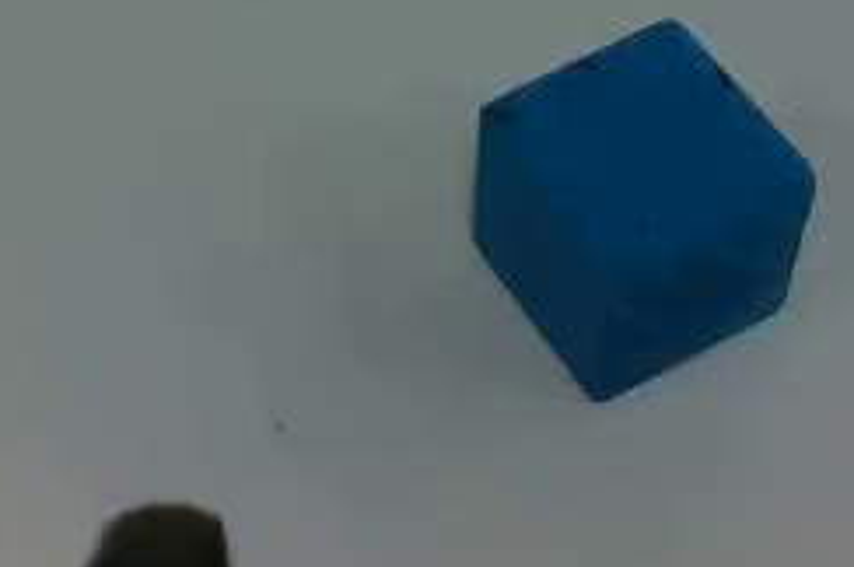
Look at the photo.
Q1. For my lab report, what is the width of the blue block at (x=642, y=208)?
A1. 0.07 m

